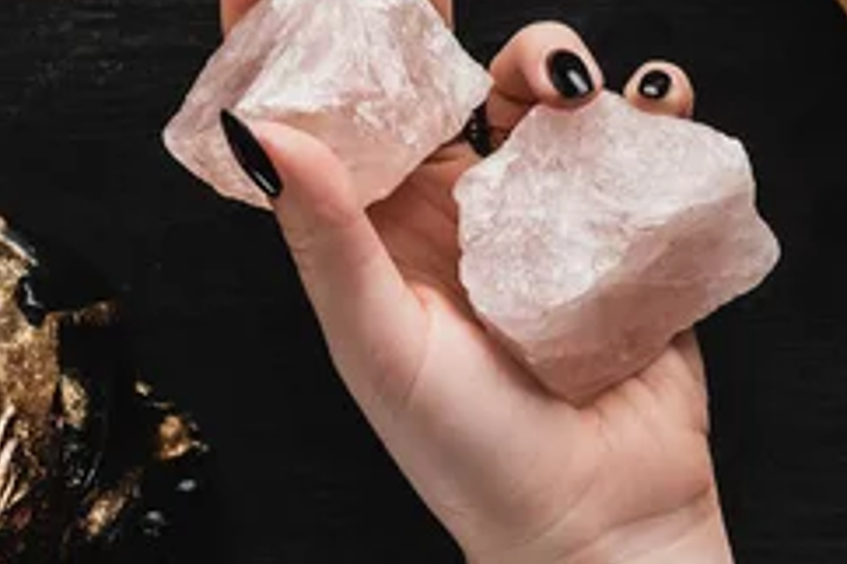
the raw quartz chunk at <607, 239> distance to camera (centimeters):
56.3
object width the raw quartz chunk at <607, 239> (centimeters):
6.2
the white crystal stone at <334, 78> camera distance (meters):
0.558
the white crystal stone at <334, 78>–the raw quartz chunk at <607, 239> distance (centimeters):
6.3
